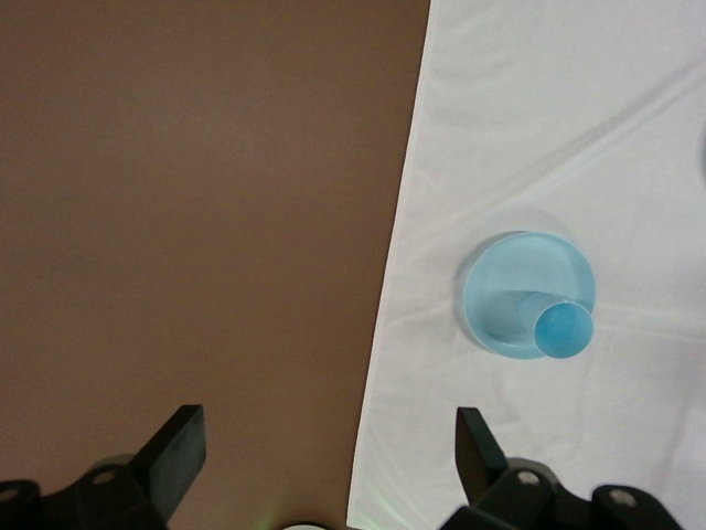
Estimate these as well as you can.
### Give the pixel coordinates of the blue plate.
(507, 286)

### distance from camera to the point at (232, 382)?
65.3 centimeters

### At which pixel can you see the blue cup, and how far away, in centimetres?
(564, 328), 55.2 centimeters

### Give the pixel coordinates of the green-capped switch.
I don't see any green-capped switch in this image.

